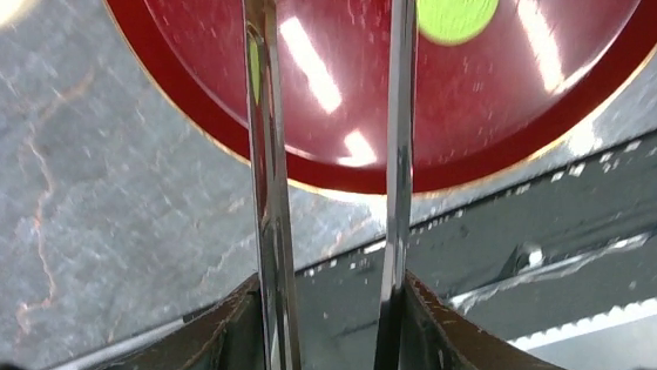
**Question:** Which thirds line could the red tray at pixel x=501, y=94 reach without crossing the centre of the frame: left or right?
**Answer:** Right

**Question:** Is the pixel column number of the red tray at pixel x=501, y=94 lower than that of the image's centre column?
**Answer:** No

